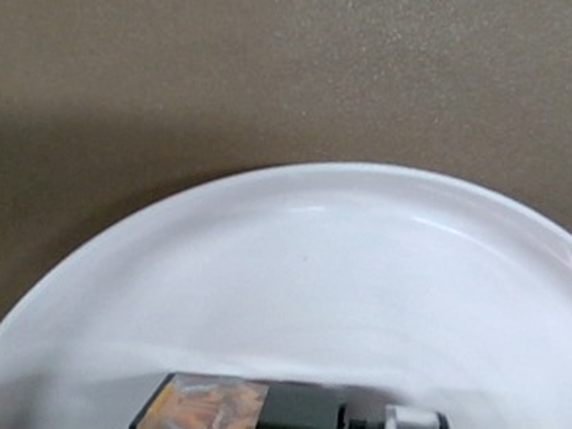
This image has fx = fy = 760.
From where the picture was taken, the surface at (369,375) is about 18 cm away.
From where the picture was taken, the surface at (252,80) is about 18 cm away.
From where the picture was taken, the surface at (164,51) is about 17 cm away.
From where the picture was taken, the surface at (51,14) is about 17 cm away.
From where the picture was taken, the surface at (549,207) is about 18 cm away.
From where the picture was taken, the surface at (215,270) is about 18 cm away.
